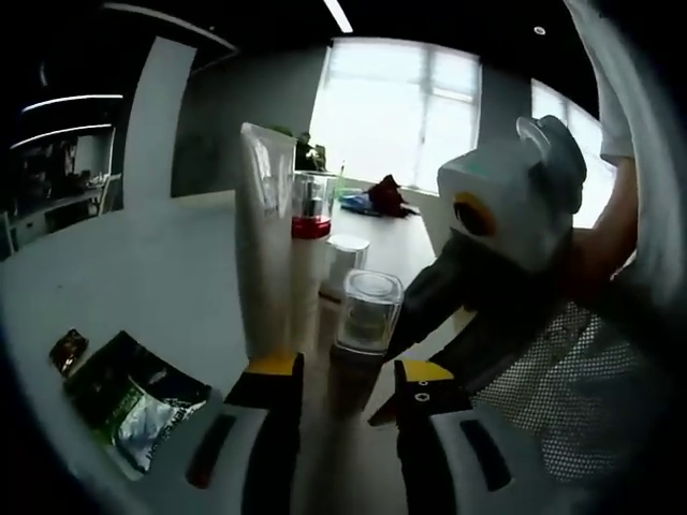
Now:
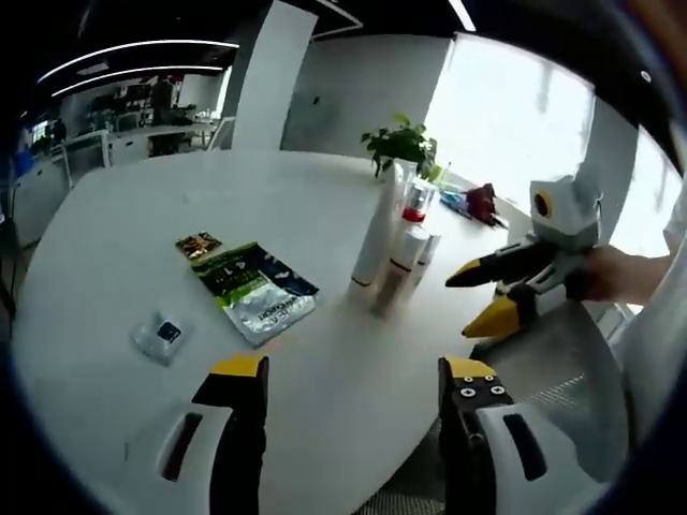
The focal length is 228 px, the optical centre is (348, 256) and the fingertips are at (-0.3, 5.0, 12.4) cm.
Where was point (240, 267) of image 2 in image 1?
[108, 377]
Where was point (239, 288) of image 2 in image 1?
[114, 412]
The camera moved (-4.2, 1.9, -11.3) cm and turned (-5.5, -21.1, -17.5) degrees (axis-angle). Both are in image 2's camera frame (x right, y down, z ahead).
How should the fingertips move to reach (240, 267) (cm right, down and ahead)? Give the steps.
Same point in image 1: (108, 377)
Lens distortion: too large to triangulate
Depth by eye ≈ 28.8 cm
Right of the camera ≈ -14.8 cm
Down from the camera ≈ 1.4 cm
From the fingertips = (right, down, depth) - fingertips = (-14.8, 1.4, 28.8) - (-0.3, 5.0, 12.4) = (-14.5, -3.6, 16.4) cm
Is that point where the fingertips would close? no
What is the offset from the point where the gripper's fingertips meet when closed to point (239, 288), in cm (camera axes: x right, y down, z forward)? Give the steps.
Same point in image 1: (114, 412)
Lens distortion: too large to triangulate
Depth by eye ≈ 25.8 cm
Right of the camera ≈ -13.4 cm
Down from the camera ≈ 3.9 cm
From the fingertips = (right, down, depth) - fingertips = (-13.4, 3.9, 25.8) - (-0.3, 5.0, 12.4) = (-13.1, -1.1, 13.4) cm
Is that point where the fingertips would close? no
